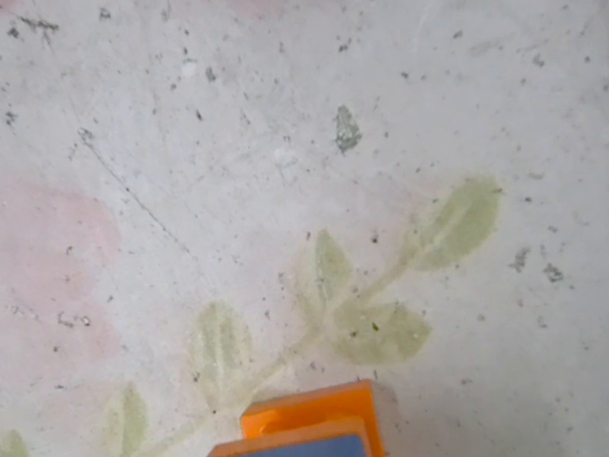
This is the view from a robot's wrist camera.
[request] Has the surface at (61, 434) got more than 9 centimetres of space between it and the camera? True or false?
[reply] true
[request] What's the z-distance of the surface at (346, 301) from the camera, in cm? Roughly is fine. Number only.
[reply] 15
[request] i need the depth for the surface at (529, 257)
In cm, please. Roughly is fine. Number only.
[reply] 14
